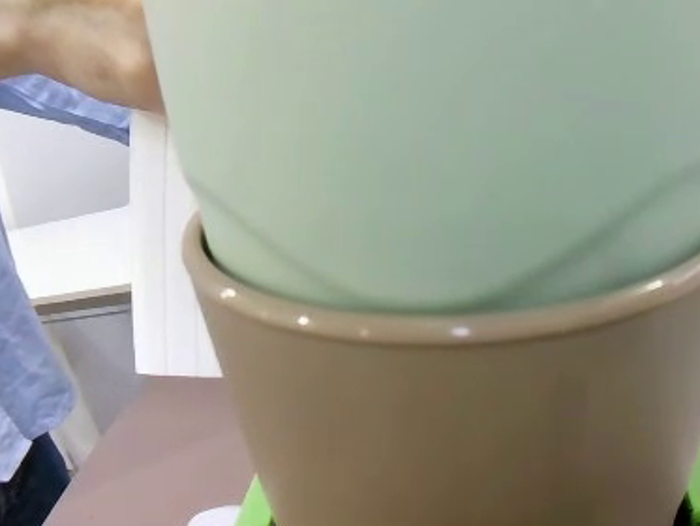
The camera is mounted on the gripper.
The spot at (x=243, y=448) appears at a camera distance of 22.6 in.
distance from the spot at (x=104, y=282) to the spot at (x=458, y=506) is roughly 46.9 in
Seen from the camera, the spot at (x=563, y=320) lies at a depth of 2.6 in.
